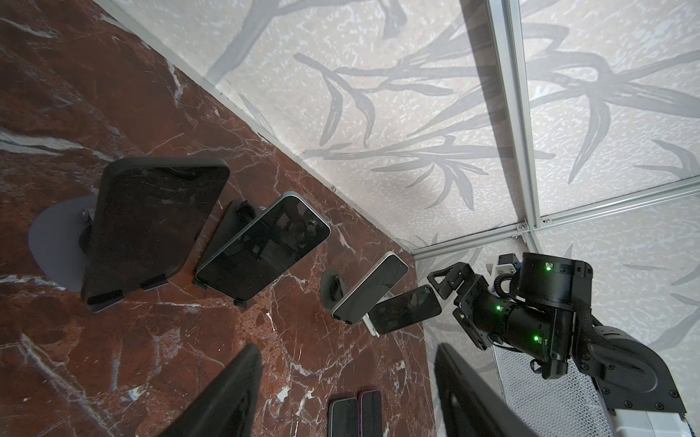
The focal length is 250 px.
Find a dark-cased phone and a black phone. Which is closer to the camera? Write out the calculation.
Dark-cased phone: at (387, 272), depth ~ 42.0 cm
Black phone: at (412, 307), depth ~ 51.2 cm
Compare the depths: 42.0 < 51.2
Closer to the camera: dark-cased phone
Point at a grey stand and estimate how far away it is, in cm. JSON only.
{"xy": [69, 258], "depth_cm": 21.1}
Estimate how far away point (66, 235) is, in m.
0.213
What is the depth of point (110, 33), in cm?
28.6
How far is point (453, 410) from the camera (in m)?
0.078
